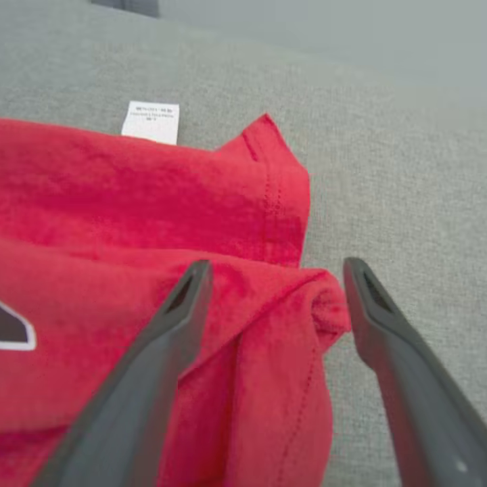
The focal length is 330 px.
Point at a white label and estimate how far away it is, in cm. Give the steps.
Pixel: (150, 122)
Endpoints: (126, 116), (178, 125)
Apparent span = sqrt((178 - 126)^2 + (125 - 116)^2) = 53 px
Physical span ≈ 2.7 cm
Distance = focal length * physical span / apparent span = 330 * 2.7 / 53 = 16.8 cm
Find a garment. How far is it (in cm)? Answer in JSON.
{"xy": [34, 189], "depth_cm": 13.0}
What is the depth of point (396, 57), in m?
0.543
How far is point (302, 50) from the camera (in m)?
0.546
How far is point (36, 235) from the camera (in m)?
0.131
